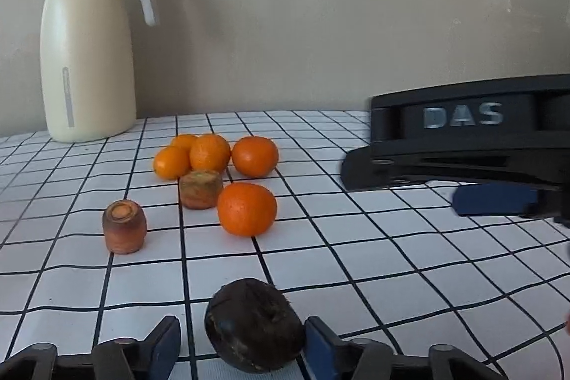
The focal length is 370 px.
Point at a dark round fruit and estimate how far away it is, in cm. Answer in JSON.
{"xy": [253, 332], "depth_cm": 12.9}
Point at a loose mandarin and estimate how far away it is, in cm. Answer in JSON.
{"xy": [246, 208], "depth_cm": 23.5}
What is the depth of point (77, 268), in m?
0.217
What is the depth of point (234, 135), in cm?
46.0
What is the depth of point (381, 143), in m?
0.101
